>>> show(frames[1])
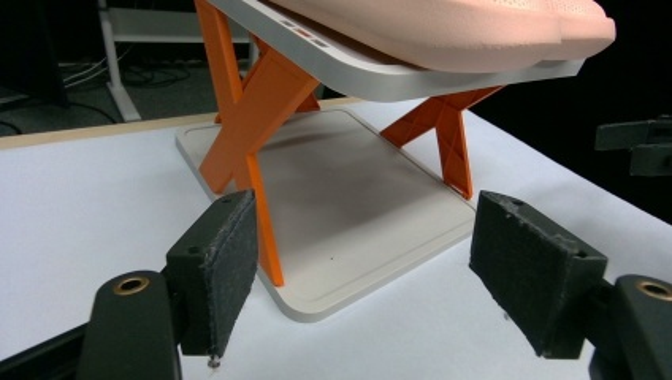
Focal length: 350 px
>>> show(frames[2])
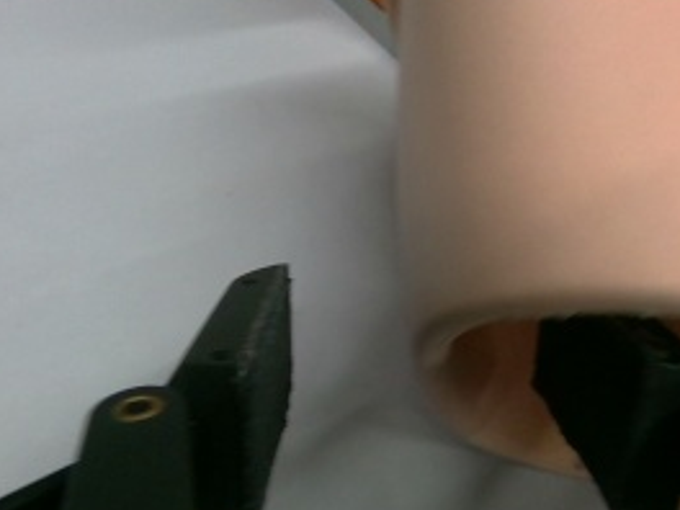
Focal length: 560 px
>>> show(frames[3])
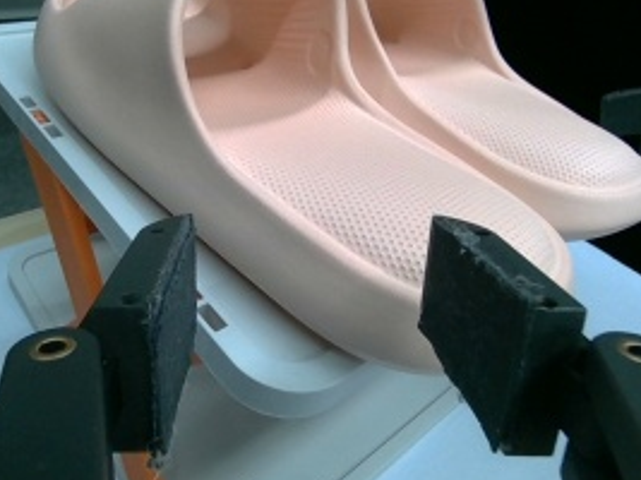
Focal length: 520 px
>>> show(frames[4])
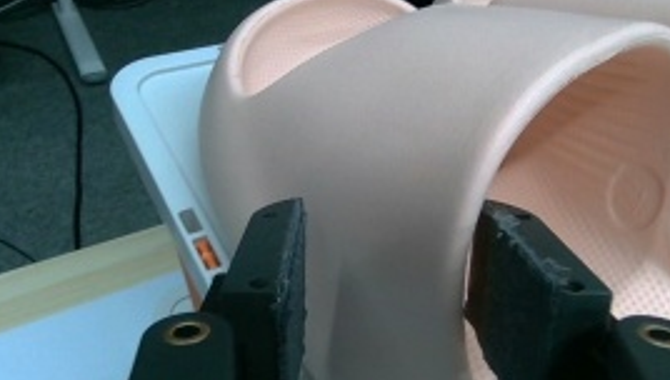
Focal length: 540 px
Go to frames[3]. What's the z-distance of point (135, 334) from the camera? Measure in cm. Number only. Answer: 5.7
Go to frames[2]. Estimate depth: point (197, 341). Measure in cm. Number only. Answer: 7.7
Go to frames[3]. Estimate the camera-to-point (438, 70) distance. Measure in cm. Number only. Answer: 26.7
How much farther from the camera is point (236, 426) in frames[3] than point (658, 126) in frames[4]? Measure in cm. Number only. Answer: 17.4
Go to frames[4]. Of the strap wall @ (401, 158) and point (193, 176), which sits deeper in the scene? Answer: point (193, 176)
